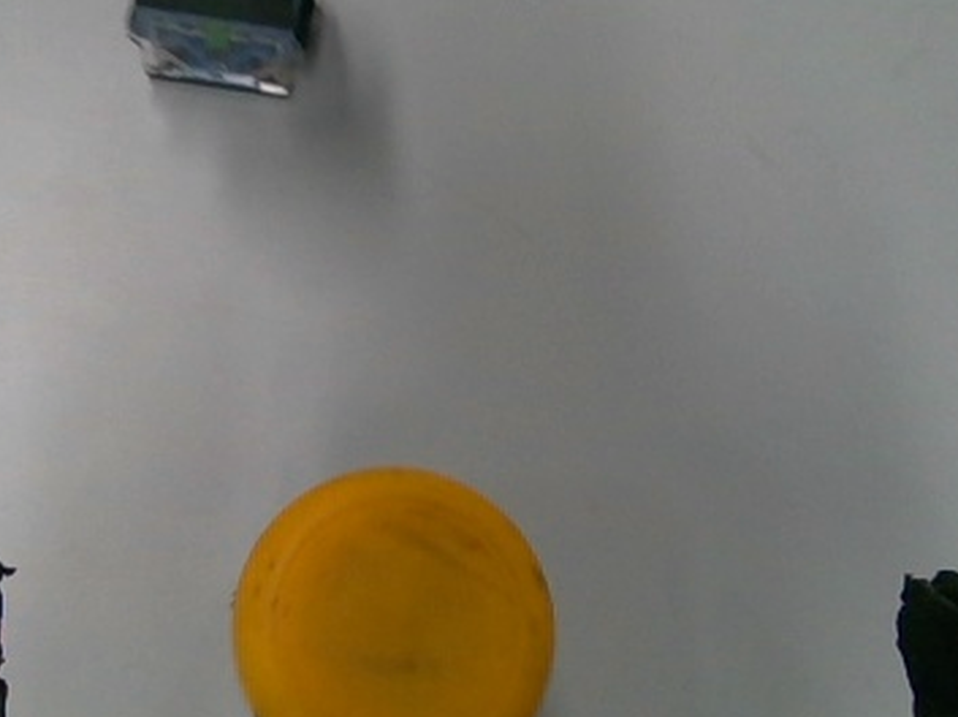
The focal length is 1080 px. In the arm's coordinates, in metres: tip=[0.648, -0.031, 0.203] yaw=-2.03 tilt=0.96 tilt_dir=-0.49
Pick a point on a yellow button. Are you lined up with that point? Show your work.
Yellow button: at (394, 631)
Where the gripper would land if it went straight down: (409, 639)
Offset right in the picture ~ -0.001 m
Offset up in the picture ~ 0.000 m
Picture right, in the arm's axes = (cos(yaw), sin(yaw)) = (cos(-2.03), sin(-2.03)) = (-0.443, -0.896)
Picture up, in the arm's axes = (-sin(yaw), cos(yaw)) = (0.896, -0.443)
Move = offset right * picture right + offset up * picture up = -0.001 * (-0.443, -0.896) + 0.000 * (0.896, -0.443) = (0.000, 0.001) m
Goal = tip + move = (0.648, -0.031) + (0.000, 0.001) = (0.648, -0.030) m
Length of the move = sqrt(0.000**2 + 0.001**2) = 0.001 m
Lined up (within 0.02 m)? 0.001 < 0.02, so yes
